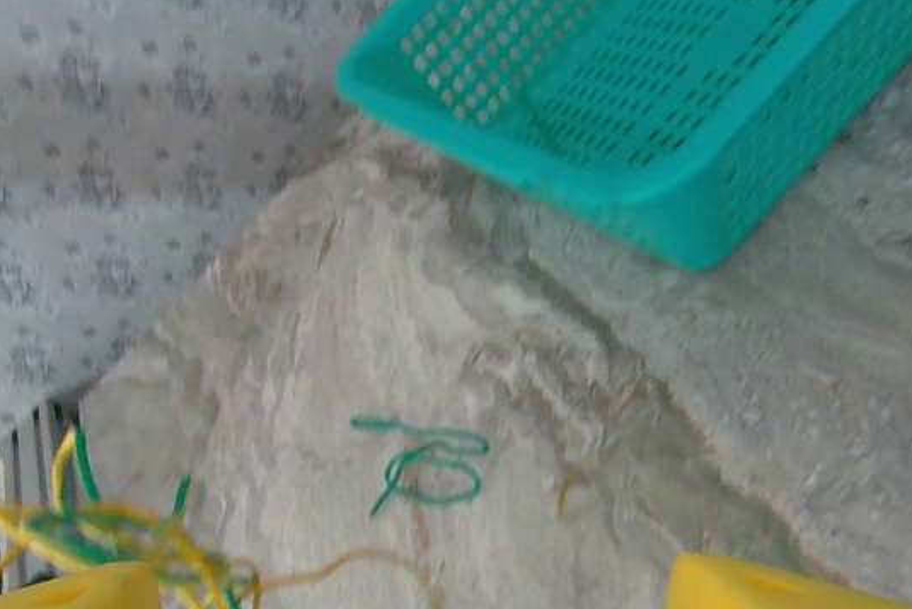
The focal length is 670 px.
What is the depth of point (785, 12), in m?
0.362
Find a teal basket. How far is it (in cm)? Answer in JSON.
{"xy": [648, 81], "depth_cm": 39.5}
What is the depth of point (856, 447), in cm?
24.0
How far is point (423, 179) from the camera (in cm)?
47.7
